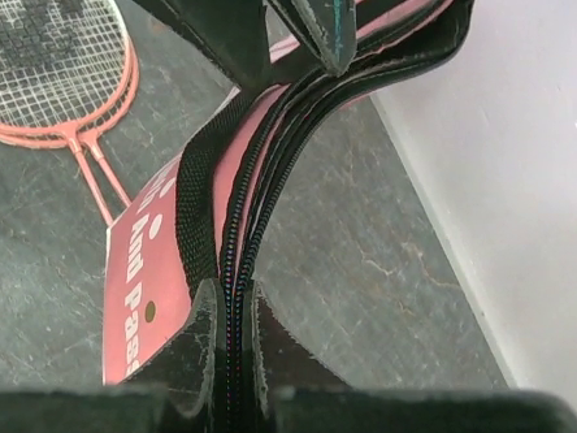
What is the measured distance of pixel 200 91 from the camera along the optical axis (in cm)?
55.7

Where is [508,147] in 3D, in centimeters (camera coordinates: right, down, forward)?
(25.6, -8.0, 61.5)

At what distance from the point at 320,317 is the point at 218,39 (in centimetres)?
41.3

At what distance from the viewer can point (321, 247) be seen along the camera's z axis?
58.2 centimetres

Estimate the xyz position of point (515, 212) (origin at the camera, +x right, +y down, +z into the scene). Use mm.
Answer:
(271, -4, 632)

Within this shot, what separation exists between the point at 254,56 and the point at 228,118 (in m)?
0.03

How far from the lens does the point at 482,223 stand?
66.8cm

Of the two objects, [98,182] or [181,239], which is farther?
[98,182]

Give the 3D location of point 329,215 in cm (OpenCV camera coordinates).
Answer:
(4.7, -0.1, 60.2)

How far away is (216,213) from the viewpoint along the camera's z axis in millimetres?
166

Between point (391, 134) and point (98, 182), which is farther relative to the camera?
point (391, 134)

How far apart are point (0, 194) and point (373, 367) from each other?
41.9cm

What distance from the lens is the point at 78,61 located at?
479 mm

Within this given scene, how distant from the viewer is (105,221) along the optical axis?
1.498 ft

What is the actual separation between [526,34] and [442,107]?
0.418 ft

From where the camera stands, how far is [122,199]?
46.9 cm

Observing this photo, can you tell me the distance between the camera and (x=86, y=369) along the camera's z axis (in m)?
0.41

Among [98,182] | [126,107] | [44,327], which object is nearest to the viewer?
[44,327]

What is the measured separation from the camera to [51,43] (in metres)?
0.47

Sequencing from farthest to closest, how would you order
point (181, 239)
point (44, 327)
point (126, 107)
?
1. point (126, 107)
2. point (44, 327)
3. point (181, 239)

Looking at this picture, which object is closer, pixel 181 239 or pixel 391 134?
pixel 181 239

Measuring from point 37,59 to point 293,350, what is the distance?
0.47 meters

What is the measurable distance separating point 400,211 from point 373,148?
8.8 centimetres
